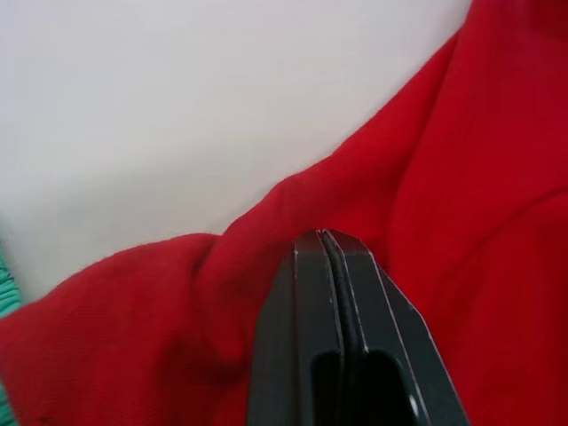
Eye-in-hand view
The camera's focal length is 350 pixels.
| the spot at (337, 263) distance from viewpoint | 3 inches |
| the spot at (364, 154) depth (from camera) | 4 inches |
| straight-line distance the spot at (138, 270) to the spot at (393, 218) | 3 inches |
| depth of the spot at (351, 161) | 4 inches |
| lens-to-spot at (365, 173) distance | 4 inches |
| the spot at (393, 218) depth estimate | 4 inches |
| the spot at (138, 270) z-depth | 3 inches |
